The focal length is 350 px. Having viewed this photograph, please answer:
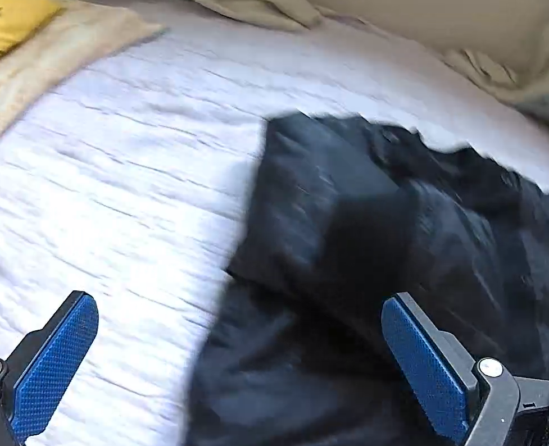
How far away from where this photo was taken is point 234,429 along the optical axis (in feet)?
0.567

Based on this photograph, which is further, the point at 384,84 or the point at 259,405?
the point at 384,84

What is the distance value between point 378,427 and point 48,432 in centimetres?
22.2

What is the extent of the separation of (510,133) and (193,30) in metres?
0.681

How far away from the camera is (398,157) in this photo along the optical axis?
15.17 inches

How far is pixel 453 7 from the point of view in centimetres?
70.5

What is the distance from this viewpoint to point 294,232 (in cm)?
25.8

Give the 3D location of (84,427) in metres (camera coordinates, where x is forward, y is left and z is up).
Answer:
(0.175, 0.120, -0.139)

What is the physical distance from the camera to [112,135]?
1.213 ft

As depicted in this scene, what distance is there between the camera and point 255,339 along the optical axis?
0.220 metres

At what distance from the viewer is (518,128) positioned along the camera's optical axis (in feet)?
1.997

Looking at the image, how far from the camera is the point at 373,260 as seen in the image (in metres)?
0.211

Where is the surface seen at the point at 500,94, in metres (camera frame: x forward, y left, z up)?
(0.692, -0.580, 0.304)

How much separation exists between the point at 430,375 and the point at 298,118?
27.4 cm

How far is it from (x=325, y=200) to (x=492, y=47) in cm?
89.7

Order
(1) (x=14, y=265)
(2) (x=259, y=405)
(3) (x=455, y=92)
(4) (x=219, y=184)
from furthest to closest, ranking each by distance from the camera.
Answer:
(3) (x=455, y=92) → (4) (x=219, y=184) → (1) (x=14, y=265) → (2) (x=259, y=405)

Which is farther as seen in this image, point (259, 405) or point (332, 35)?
point (332, 35)

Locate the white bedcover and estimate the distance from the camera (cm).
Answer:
[90,164], 33.4 cm
